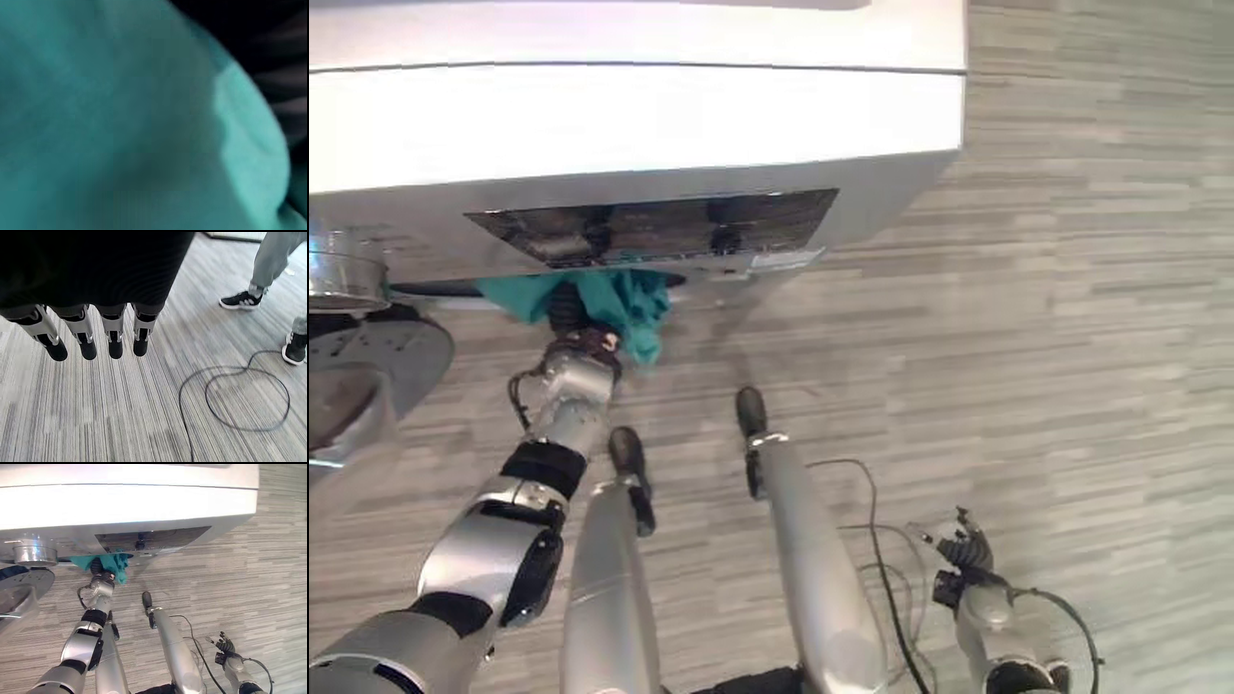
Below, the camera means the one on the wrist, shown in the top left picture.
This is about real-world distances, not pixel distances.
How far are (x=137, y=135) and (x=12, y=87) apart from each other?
0.080ft

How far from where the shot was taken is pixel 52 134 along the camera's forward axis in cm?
3.4

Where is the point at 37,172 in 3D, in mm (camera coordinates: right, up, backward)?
(-19, -9, -31)

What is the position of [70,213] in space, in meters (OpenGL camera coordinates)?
(-0.013, -0.016, -0.030)

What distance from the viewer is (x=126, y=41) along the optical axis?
44mm

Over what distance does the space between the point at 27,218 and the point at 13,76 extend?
0.081ft

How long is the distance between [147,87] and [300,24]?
0.069 m

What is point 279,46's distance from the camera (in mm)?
72

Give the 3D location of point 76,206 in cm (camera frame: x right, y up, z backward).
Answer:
(-1.2, -1.5, -3.0)

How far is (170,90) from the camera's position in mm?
43

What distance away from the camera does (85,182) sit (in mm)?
32

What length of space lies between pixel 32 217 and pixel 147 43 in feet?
0.132

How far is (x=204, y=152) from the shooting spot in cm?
4.3

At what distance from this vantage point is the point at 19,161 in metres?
0.031

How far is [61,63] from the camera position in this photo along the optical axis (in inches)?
1.50

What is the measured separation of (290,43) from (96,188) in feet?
0.272

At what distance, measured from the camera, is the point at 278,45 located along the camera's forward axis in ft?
0.239
